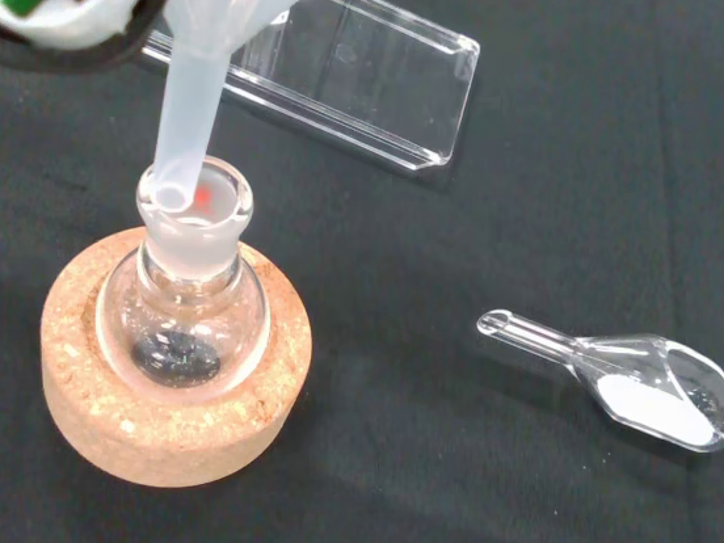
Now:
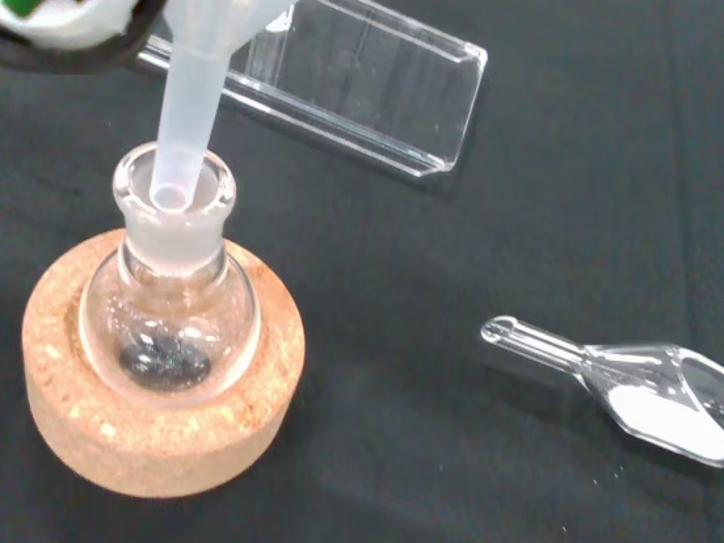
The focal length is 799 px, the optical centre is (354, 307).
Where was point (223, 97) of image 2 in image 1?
[223, 93]
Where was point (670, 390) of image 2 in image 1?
[656, 379]
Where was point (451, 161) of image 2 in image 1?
[446, 155]
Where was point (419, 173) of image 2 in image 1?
[415, 167]
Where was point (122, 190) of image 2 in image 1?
[144, 199]
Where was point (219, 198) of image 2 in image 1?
[237, 211]
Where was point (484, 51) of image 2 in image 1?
[477, 43]
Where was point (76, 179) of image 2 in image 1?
[82, 175]
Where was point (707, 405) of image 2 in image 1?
[691, 394]
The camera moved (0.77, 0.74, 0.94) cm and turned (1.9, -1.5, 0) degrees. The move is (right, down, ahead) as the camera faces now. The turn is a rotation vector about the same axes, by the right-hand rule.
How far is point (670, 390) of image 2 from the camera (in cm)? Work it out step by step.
Match in image 1: (656, 379)
Lens distortion: small
Corrected for the turn = (656, 379) rotated by (-1.9, 1.5, 0) degrees = (681, 407)
Shift in y = 407 - 390 = 17 px
Pixels from centre = 407 - 307 = 100 px
Depth = (focal length × move down - pixels from centre × move ahead) / shift = (799 × 0.74 - 100 × 0.94) / 17 = (591.26 - 94) / 17 = 497.26 / 17 = 29.3 cm
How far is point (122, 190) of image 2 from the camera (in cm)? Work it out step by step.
Match in image 1: (144, 199)
Lens distortion: small
Corrected for the turn = (144, 199) rotated by (-1.9, 1.5, 0) degrees = (167, 226)
Shift in x = 167 - 122 = 45 px
Pixels from centre = 167 - 354 = -187 px
Depth = (focal length × move right - pixels from centre × move ahead) / shift = (799 × 0.77 - (-187) × 0.94) / 45 = (615.23 - (-175.78)) / 45 = 791.01 / 45 = 17.6 cm
